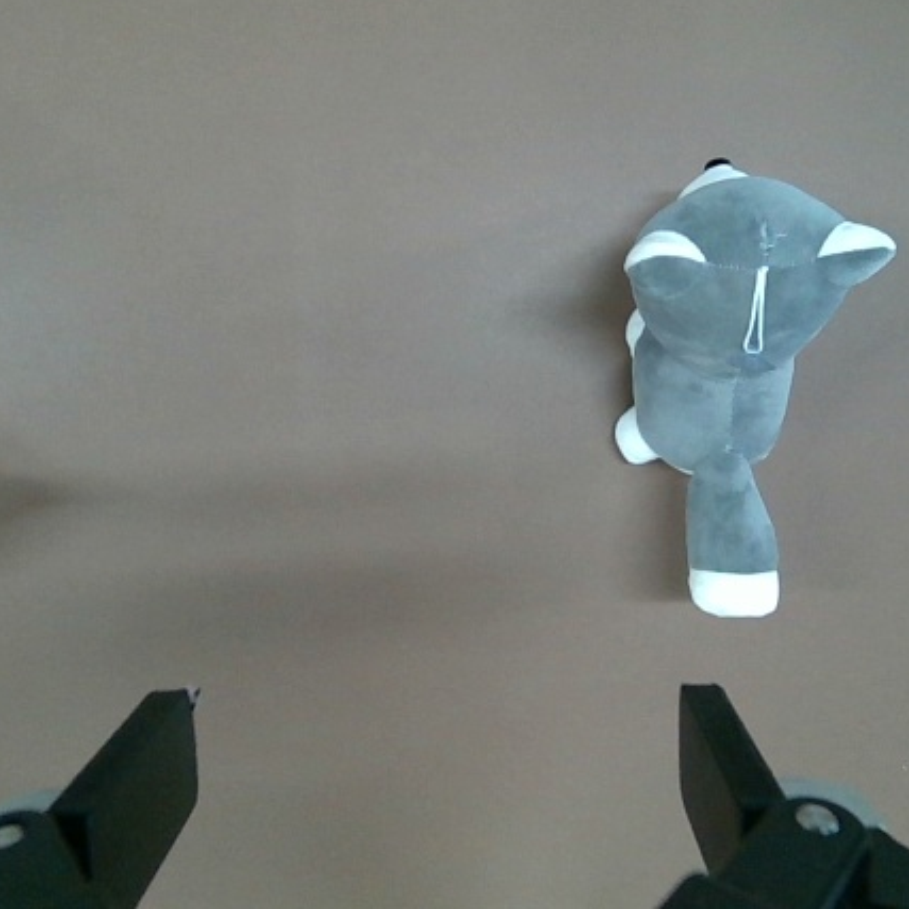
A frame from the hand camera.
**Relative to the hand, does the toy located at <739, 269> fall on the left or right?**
right

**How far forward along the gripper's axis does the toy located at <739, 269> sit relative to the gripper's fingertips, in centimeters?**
27.4 centimeters

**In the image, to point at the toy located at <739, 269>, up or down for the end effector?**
up

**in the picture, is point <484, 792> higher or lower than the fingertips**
lower

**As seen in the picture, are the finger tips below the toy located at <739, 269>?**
yes

